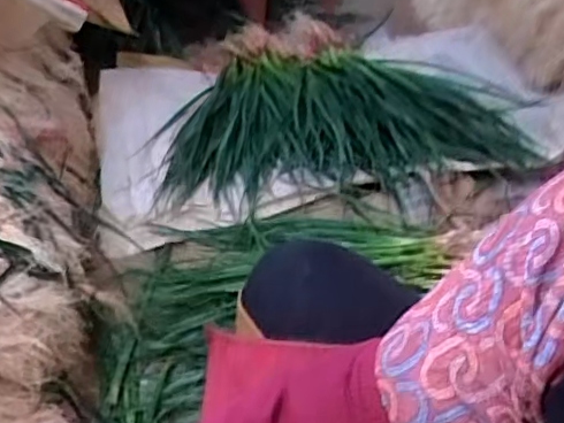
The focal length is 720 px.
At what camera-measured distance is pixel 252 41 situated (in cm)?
173.9

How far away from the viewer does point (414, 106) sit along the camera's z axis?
152.8 centimetres

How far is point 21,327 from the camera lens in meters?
0.770

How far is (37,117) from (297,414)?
85.2 cm

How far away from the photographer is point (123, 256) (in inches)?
49.42

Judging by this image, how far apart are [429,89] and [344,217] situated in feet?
1.615

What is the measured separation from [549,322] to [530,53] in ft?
4.453

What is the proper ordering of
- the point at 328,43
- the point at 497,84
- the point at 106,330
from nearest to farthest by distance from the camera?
the point at 106,330 < the point at 497,84 < the point at 328,43

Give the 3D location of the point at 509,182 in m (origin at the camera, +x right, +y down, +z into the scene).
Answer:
(0.440, -0.057, 1.381)

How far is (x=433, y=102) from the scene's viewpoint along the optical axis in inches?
61.16

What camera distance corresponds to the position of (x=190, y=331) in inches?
40.37

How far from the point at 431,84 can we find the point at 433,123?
149 mm

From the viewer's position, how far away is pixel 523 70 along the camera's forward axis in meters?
1.501

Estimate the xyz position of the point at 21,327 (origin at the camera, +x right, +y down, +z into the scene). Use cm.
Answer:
(-28.0, 12.4, 77.0)

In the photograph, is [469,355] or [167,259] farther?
[167,259]

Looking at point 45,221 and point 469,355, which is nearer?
point 469,355

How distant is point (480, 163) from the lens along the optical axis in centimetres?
137.8

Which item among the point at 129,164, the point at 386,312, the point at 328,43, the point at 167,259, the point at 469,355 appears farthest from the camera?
the point at 328,43

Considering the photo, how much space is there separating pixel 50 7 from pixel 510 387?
93.4 centimetres

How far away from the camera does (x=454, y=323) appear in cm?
29.5

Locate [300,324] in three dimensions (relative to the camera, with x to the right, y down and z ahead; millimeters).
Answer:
(14, 86, 543)

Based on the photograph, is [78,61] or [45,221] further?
[78,61]

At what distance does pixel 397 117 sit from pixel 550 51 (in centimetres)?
32.9
